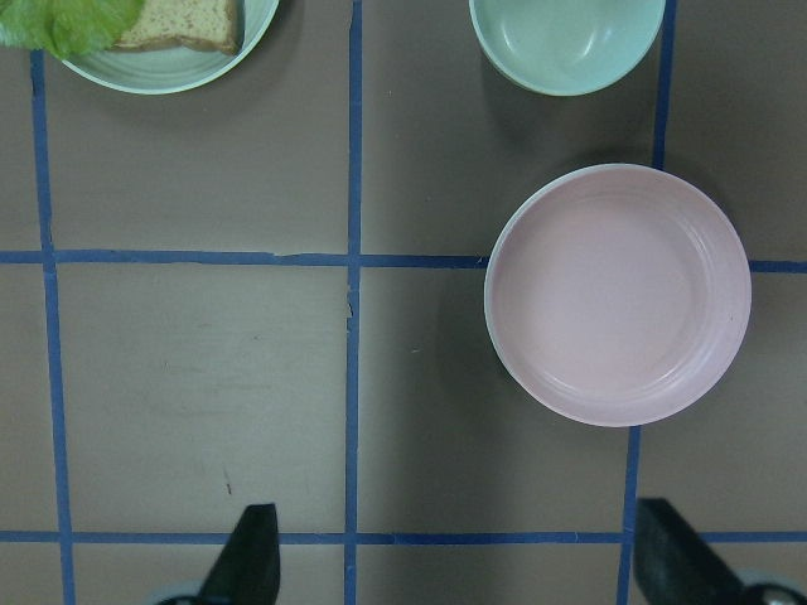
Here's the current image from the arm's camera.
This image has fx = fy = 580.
Q1. how much the gripper must go left-right, up-down and front-back for touching the cream plate near (155,72) in inches?
A1. 7.9 to the left, 7.8 up and 11.7 forward

Q2. Compared with the jaws, is the pink plate near (618,280) on the left or the right?
A2. right

Q3. From the tips of the fingers, how far forward along the approach axis is the pink plate near (618,280) in inches? Just the number.
A3. 12.7

Q4. Using the camera on my hand, how far up or down is the pink plate near (618,280) from where I point in inches?
A4. 1.6 up

